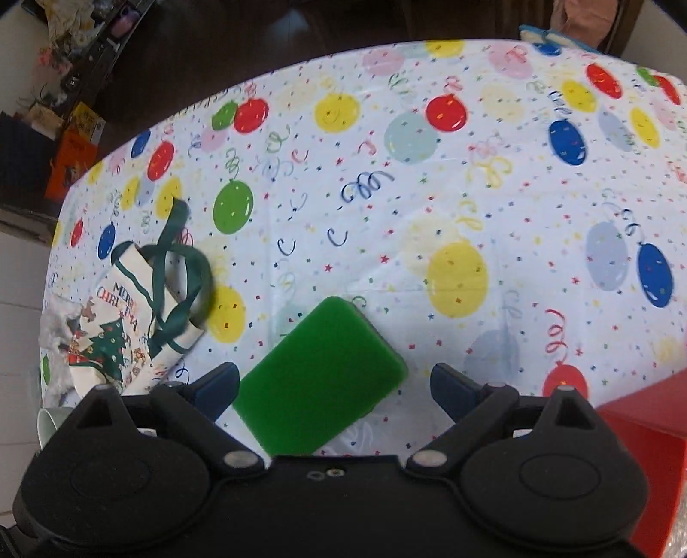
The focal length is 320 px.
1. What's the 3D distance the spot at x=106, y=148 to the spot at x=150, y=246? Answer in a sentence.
As the crow flies, the spot at x=106, y=148 to the spot at x=150, y=246 is 2222 millimetres.
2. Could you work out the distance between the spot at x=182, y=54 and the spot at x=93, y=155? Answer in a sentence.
The 3D distance between the spot at x=182, y=54 and the spot at x=93, y=155 comes to 961 millimetres.
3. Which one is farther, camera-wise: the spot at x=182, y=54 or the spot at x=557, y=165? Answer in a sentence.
Between the spot at x=182, y=54 and the spot at x=557, y=165, the more distant from the lens is the spot at x=182, y=54.
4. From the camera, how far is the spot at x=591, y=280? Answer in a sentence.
From the lens, the spot at x=591, y=280 is about 178 millimetres away.
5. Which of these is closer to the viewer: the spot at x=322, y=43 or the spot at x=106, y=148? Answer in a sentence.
Between the spot at x=322, y=43 and the spot at x=106, y=148, the lens is nearest to the spot at x=322, y=43.
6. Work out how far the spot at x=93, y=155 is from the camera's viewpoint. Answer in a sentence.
The range from the camera to the spot at x=93, y=155 is 1654 millimetres.
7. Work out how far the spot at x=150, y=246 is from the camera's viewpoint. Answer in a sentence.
From where the picture was taken, the spot at x=150, y=246 is about 261 millimetres away.
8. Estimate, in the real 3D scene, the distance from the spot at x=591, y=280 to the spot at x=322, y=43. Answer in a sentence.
In the real scene, the spot at x=591, y=280 and the spot at x=322, y=43 are separated by 1320 millimetres, point to point.
